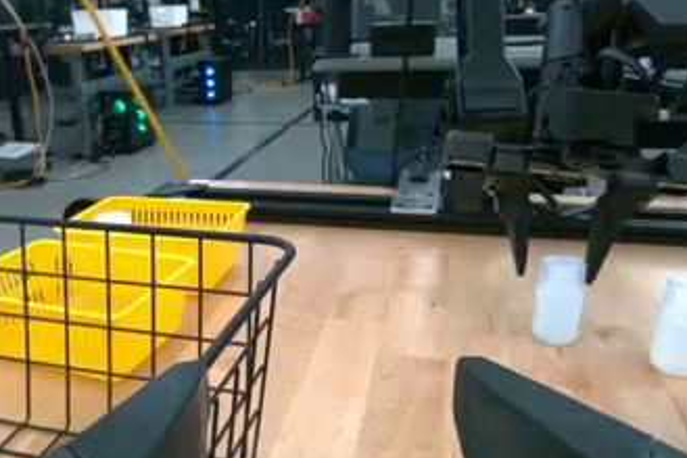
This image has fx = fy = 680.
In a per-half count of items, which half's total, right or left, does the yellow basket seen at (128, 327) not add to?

right

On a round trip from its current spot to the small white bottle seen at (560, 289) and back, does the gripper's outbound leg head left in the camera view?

no

